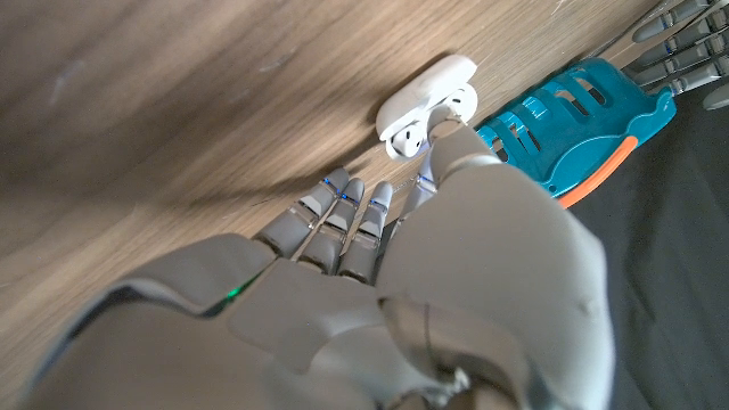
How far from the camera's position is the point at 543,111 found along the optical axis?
0.262 m

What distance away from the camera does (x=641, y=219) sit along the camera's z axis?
1.735 ft

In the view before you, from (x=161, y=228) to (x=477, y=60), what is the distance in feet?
0.667

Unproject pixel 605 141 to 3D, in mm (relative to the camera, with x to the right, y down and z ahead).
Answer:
(223, -63, 238)

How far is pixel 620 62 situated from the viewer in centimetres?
44.2

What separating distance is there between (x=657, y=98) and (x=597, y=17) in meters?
0.097

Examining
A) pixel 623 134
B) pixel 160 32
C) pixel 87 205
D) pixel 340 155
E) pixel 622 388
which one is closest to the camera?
pixel 160 32

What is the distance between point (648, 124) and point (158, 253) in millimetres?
402

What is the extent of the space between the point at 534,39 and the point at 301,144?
182 mm

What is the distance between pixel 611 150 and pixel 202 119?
1.056 ft

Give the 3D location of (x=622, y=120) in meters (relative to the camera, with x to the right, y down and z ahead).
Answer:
(0.239, -0.082, 0.239)

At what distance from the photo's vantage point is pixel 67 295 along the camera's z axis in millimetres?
132

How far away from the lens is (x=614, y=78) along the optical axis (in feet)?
0.846

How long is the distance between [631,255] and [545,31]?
0.586 m

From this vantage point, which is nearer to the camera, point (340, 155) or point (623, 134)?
point (340, 155)

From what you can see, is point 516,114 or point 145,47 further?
point 516,114

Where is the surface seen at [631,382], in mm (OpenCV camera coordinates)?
(536, 317, 517)

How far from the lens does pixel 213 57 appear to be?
7.4 centimetres

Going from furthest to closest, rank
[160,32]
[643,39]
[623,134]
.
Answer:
[643,39]
[623,134]
[160,32]

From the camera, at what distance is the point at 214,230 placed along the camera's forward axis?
0.524 ft

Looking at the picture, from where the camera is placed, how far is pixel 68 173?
0.260 feet

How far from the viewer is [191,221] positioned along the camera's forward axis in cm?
13.8
